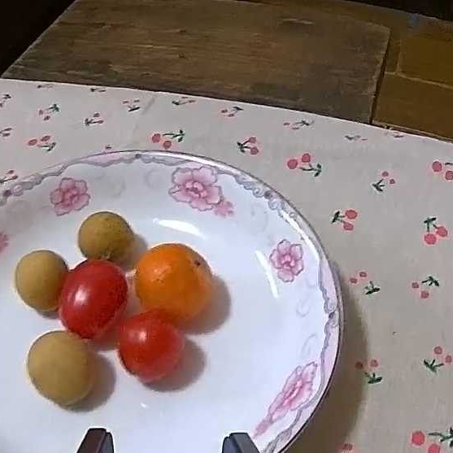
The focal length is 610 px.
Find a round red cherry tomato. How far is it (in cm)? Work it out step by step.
Location: (150, 344)
Endpoints: (123, 319), (175, 373)
Apparent span = √((175 − 123)² + (373 − 319)²) = 75 px
Real span ≈ 3.1 cm
Distance = focal length × real span ÷ apparent span = 610 × 3.1 ÷ 75 = 25.2 cm
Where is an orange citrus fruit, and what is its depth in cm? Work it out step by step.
Location: (174, 281)
Endpoints: (137, 264), (212, 301)
Apparent span = √((212 − 137)² + (301 − 264)²) = 84 px
Real span ≈ 3.6 cm
Distance = focal length × real span ÷ apparent span = 610 × 3.6 ÷ 84 = 26.1 cm
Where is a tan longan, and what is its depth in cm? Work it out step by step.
Location: (63, 367)
Endpoints: (31, 345), (92, 391)
Apparent span = √((92 − 31)² + (391 − 345)²) = 76 px
Real span ≈ 3.2 cm
Distance = focal length × real span ÷ apparent span = 610 × 3.2 ÷ 76 = 25.7 cm
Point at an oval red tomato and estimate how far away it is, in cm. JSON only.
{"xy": [93, 299], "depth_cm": 26.1}
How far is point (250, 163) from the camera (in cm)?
33.5
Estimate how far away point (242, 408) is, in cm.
24.2
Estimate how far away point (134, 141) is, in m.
0.359
